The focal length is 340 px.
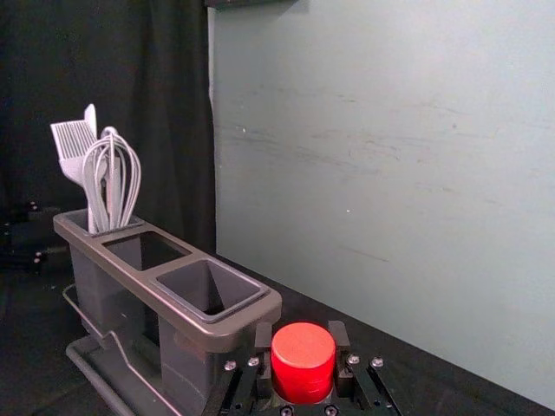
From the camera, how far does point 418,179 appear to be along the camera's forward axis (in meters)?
0.665

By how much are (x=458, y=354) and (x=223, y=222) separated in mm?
684

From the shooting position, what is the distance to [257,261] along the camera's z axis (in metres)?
0.987

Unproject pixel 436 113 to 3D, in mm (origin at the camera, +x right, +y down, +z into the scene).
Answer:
(290, -174, 617)

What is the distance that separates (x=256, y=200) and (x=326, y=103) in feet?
1.072

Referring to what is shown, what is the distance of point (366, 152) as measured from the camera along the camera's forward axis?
0.716m

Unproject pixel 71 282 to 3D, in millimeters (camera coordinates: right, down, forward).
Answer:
(-300, 108, 494)

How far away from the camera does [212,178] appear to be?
98.5 centimetres

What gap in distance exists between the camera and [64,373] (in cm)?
34.4

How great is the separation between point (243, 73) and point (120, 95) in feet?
1.012

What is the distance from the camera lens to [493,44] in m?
0.543

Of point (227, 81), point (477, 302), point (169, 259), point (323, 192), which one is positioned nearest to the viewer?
point (169, 259)

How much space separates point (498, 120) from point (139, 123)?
31.36 inches

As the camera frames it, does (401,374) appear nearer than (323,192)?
Yes

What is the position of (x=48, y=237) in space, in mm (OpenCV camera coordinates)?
(-440, 56, 653)

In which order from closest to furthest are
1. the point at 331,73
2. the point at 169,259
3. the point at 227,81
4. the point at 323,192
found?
the point at 169,259, the point at 331,73, the point at 323,192, the point at 227,81

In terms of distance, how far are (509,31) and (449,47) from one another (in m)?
0.085

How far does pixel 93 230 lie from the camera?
319 mm

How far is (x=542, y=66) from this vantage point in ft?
1.685

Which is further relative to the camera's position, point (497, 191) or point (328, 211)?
point (328, 211)

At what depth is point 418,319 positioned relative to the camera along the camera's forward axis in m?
0.733

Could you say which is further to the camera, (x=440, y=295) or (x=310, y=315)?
(x=440, y=295)

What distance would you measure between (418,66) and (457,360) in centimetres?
59.4
